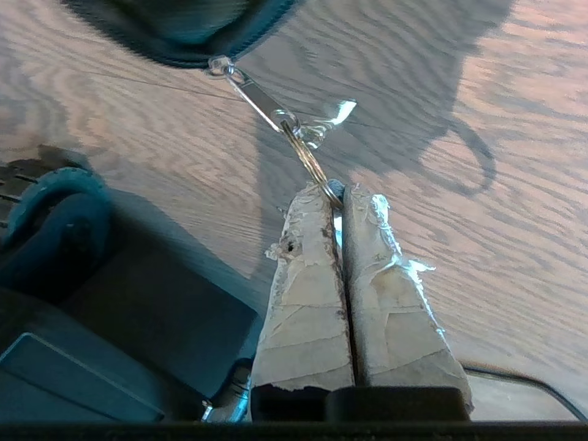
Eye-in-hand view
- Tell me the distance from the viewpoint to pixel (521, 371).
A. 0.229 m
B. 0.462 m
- B
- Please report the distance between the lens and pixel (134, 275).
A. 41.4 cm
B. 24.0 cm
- A
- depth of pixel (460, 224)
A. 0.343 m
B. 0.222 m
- A
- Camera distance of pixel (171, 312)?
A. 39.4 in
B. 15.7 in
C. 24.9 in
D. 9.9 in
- B
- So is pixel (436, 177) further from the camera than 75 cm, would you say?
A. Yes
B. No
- B
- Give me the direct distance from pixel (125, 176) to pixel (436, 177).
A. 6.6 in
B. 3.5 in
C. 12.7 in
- C
